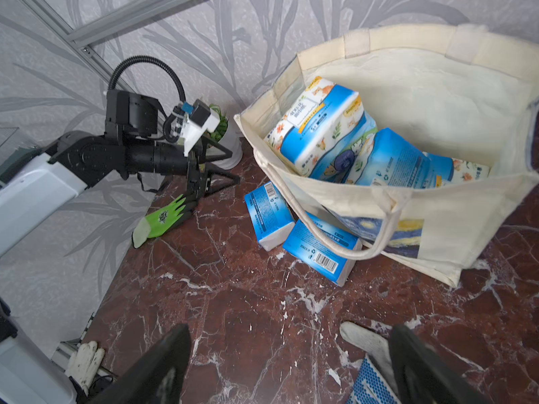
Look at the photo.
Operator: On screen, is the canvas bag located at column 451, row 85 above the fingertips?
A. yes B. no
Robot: A. yes
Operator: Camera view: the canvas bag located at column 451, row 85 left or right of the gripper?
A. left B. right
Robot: B. right
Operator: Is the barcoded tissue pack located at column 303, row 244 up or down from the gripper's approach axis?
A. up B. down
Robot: B. down
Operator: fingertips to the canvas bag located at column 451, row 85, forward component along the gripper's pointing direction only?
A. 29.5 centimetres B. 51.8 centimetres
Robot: A. 29.5 centimetres
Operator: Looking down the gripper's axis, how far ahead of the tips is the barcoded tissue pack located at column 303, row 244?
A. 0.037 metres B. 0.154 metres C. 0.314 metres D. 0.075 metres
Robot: C. 0.314 metres
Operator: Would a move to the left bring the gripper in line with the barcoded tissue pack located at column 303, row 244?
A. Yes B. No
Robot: B. No
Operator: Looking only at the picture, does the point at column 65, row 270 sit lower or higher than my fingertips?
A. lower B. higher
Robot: B. higher
